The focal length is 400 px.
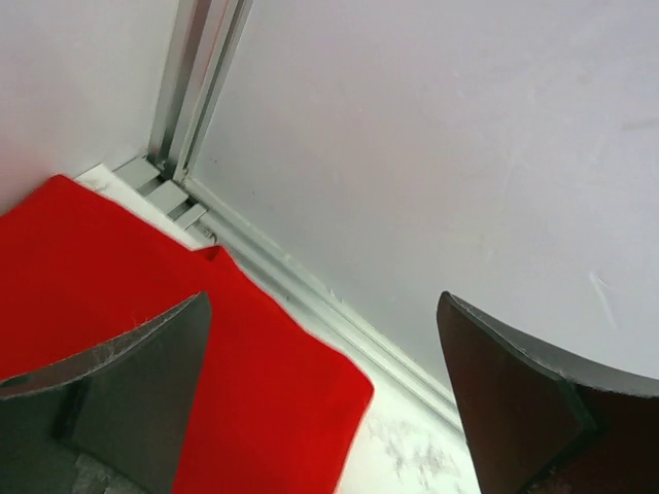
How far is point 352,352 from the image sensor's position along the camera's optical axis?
31.5 cm

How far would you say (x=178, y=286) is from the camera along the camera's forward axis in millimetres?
258

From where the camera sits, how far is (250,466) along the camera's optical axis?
224 millimetres

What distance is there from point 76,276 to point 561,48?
282 millimetres

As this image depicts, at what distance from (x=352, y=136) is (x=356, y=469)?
21.7cm

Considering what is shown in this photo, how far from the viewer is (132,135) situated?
0.292 metres

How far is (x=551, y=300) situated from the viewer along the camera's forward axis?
27.1 centimetres

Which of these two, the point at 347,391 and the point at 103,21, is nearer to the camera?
the point at 103,21

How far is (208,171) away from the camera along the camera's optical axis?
335 mm

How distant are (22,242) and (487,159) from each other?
0.270 metres

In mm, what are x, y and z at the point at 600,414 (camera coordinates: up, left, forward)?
(-25, -42, 61)

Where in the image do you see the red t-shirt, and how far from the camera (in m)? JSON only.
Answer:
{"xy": [252, 360], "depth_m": 0.258}

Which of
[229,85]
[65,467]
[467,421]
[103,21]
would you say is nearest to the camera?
[65,467]

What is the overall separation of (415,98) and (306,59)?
70mm

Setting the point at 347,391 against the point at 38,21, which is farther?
the point at 347,391

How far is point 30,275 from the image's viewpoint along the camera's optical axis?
22.0cm

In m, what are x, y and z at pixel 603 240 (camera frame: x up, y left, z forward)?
(0.004, -0.161, 0.232)

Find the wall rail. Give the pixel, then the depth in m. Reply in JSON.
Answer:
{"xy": [309, 293], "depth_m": 0.331}

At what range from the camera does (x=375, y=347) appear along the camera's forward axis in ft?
1.091
